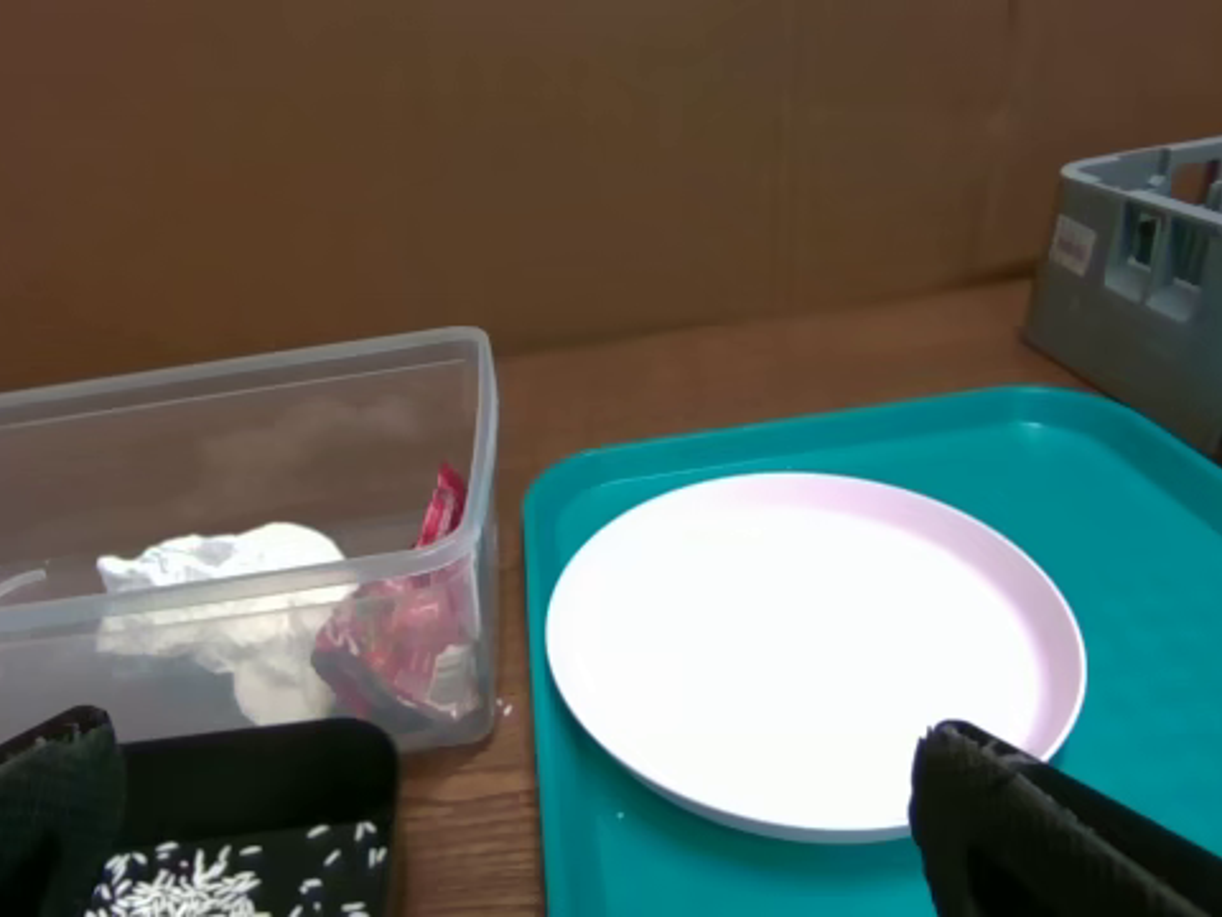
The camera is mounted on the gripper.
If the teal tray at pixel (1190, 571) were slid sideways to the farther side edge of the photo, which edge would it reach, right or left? Left.
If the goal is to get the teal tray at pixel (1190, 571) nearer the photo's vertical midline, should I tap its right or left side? Right.
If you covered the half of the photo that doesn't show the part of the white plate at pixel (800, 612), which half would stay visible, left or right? Right.
